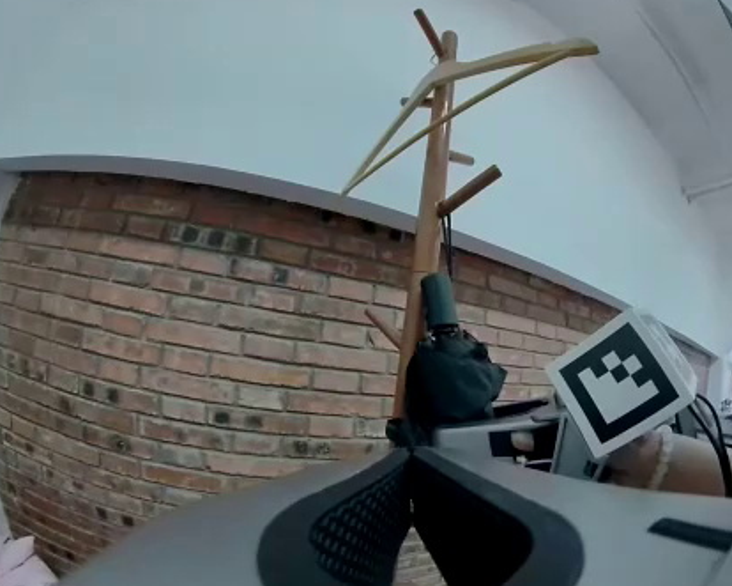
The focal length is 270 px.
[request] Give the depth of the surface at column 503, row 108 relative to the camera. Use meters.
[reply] Roughly 0.755 meters.
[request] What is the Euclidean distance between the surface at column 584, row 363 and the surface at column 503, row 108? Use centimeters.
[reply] Best guess: 98.1 centimeters.
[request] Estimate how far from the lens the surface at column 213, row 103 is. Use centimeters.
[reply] Somewhere near 50.9 centimeters.
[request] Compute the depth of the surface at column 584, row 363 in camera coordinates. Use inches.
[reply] Roughly 4.9 inches.
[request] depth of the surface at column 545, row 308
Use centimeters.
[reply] I'd say 83.8 centimeters.
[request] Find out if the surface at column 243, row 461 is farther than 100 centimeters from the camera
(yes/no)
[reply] no
